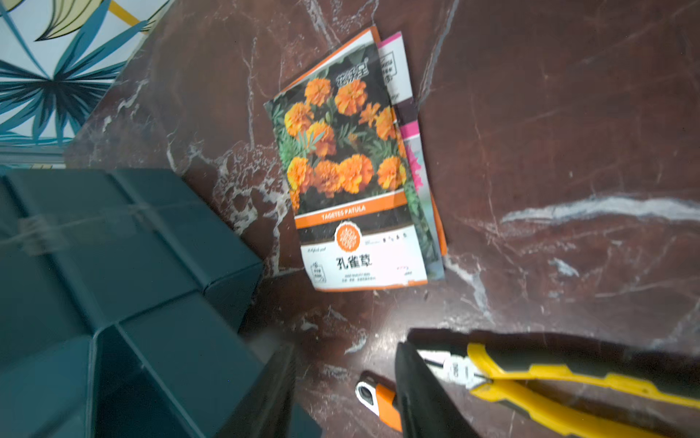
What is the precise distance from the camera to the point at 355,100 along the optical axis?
194mm

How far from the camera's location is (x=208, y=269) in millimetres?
241

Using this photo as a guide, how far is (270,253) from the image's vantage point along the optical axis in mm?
291

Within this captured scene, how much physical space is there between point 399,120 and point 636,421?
23.5 centimetres

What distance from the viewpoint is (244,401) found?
67mm

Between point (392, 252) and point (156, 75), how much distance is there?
16.07 inches

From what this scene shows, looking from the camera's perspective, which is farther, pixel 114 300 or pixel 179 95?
pixel 179 95

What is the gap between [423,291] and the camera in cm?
20.8

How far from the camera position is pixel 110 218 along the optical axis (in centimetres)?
23.9

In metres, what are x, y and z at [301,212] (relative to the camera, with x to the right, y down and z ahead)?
(-0.040, -0.003, 0.233)

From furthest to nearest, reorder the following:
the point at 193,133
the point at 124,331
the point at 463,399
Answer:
1. the point at 193,133
2. the point at 463,399
3. the point at 124,331

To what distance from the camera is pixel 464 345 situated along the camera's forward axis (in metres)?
0.195

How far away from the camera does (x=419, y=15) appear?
0.179 meters

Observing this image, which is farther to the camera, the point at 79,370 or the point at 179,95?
the point at 179,95

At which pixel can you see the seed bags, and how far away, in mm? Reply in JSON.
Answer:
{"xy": [352, 171], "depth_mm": 203}

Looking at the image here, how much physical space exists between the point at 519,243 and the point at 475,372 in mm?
93

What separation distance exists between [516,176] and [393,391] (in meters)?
0.204

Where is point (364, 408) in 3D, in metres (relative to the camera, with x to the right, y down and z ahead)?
(0.021, 0.186, 0.255)
